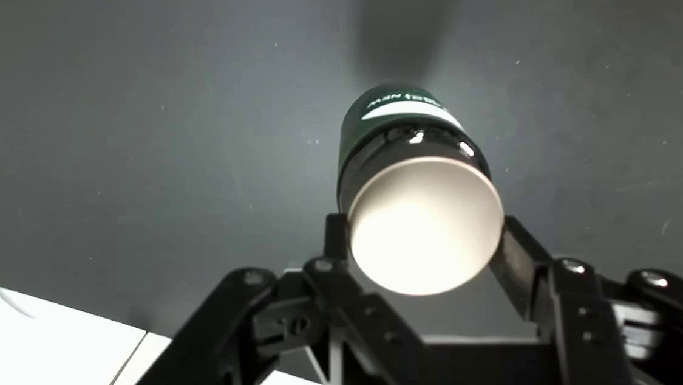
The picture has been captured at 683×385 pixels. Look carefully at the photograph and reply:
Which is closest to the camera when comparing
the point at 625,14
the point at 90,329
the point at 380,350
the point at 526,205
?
the point at 380,350

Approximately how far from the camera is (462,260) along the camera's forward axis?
0.165 metres

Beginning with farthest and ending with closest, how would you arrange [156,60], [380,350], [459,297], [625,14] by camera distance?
[459,297] > [156,60] > [625,14] > [380,350]

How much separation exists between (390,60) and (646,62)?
18.6 centimetres

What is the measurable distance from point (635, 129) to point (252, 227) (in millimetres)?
329

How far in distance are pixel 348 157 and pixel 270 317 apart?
9.2 cm

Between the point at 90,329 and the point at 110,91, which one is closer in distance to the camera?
the point at 110,91

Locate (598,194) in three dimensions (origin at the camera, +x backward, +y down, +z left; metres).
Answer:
(-0.374, 0.002, -0.215)

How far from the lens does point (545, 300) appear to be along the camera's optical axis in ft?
0.413

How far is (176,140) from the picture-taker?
1.253ft

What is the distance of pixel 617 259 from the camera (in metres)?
0.399

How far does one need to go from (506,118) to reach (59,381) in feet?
1.725

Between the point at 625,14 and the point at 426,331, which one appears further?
the point at 426,331

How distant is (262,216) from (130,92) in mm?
150

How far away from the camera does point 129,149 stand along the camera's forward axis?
38.9 centimetres

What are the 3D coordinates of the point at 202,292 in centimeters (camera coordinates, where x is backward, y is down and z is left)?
(-45.3, 10.1, 14.1)

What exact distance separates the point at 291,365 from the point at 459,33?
37.2 cm

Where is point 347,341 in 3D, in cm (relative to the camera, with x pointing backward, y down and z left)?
(-9.6, 3.2, -0.1)

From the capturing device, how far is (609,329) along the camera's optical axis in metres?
0.091

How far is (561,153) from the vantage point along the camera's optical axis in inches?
14.19

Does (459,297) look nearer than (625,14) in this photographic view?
No

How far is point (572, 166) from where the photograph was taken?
1.195 feet

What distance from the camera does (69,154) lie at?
0.397m
